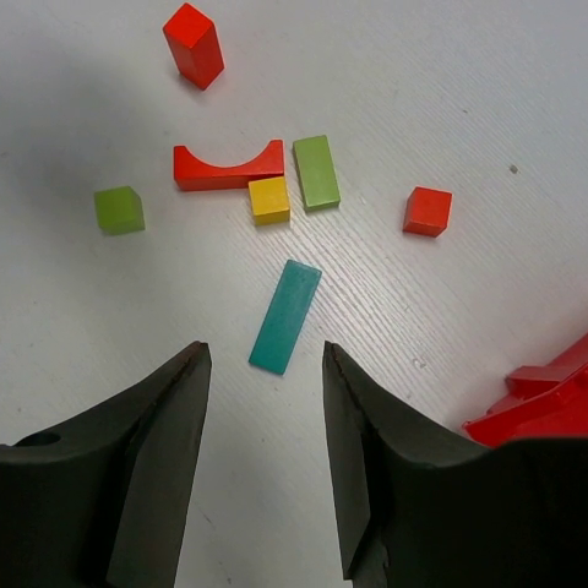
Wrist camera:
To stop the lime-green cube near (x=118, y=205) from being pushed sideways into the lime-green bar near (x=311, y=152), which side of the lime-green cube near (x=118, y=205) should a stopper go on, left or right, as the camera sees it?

Right.

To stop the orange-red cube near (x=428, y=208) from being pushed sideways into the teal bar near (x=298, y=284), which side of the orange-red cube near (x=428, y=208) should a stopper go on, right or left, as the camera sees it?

Left.

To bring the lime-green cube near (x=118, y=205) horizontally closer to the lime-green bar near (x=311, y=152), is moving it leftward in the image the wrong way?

Yes.

